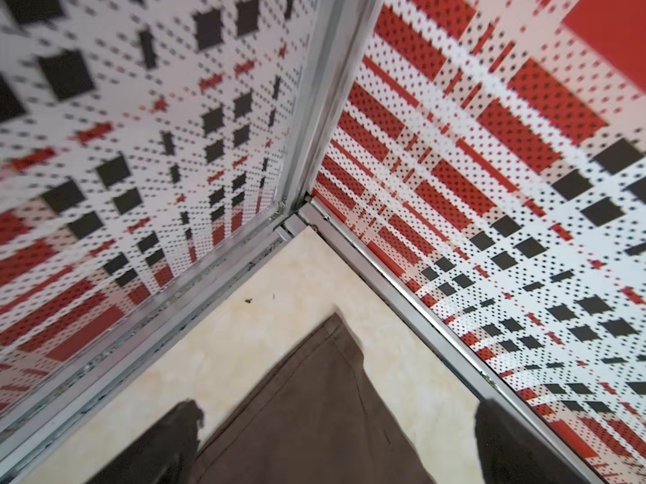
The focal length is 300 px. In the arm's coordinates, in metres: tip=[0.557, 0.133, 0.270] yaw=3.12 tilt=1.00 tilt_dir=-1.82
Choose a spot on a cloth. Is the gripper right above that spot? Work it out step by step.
Cloth: at (310, 452)
Going straight down, the gripper lands at: (253, 420)
Offset right in the image ≈ 0.062 m
Offset up in the image ≈ -0.028 m
Image right, in the arm's axes = (cos(yaw), sin(yaw)) = (cos(3.12), sin(3.12)) = (-1.000, 0.022)
Image up, in the arm's axes = (-sin(yaw), cos(yaw)) = (-0.022, -1.000)
Move = offset right × image right + offset up × image up = 0.062 × (-1.000, 0.022) + (-0.028) × (-0.022, -1.000) = (-0.061, 0.029) m
Target = tip + move = (0.557, 0.133) + (-0.061, 0.029) = (0.496, 0.162) m
Length of the move = √((-0.061)² + 0.029²) = 0.068 m
Lined up (within 0.02 m)? 0.068 ≥ 0.02, so no
